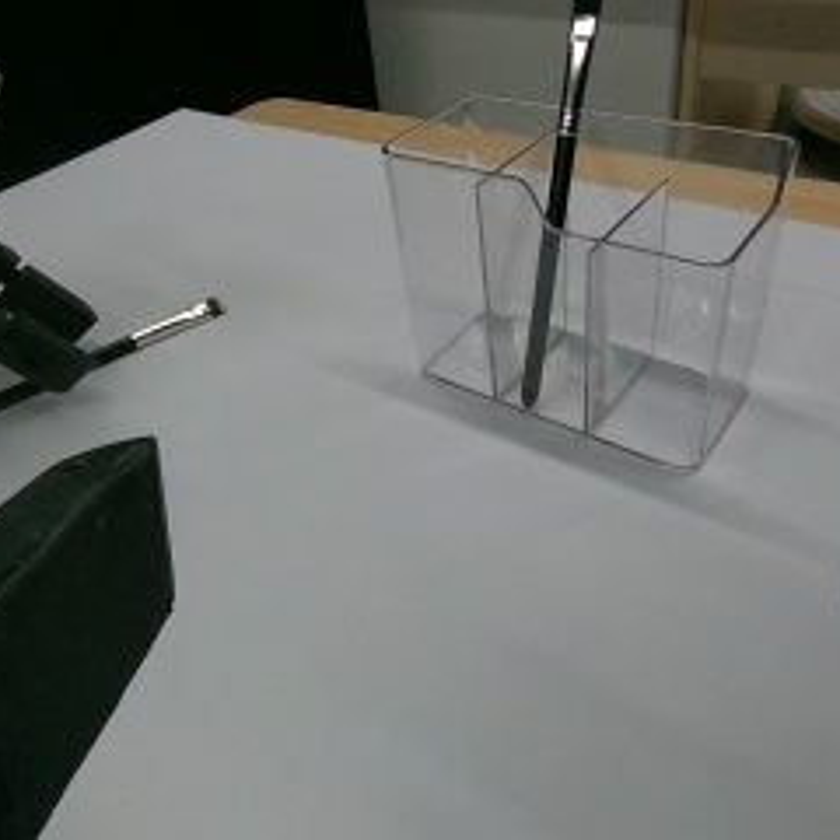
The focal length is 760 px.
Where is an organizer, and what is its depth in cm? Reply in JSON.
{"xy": [666, 267], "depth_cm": 22.4}
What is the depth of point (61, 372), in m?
0.334
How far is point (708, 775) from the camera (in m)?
0.193
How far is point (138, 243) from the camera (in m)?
0.468
